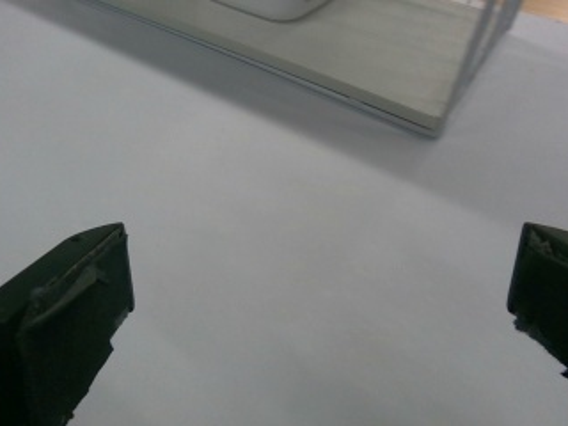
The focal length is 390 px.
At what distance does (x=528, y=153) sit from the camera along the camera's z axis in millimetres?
233

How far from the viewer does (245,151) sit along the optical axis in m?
0.24

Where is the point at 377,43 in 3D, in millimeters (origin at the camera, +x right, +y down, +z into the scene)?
(69, -125, 283)

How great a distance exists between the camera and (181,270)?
19.1cm

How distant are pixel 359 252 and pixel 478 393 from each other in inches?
3.07

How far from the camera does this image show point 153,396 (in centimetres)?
15.7

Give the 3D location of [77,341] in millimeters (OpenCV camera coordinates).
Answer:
(-36, 23, 68)

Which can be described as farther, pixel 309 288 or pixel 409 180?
pixel 409 180

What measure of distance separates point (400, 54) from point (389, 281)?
17.4cm

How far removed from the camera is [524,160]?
0.23m

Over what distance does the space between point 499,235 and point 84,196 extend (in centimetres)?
22.9

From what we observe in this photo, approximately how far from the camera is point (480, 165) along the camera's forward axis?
0.750 ft

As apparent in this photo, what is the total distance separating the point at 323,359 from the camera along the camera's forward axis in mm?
165

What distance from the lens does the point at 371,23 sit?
301 millimetres

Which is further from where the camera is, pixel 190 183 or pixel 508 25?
pixel 508 25

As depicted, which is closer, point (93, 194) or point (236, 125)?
point (93, 194)

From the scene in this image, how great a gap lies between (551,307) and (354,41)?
0.833 ft
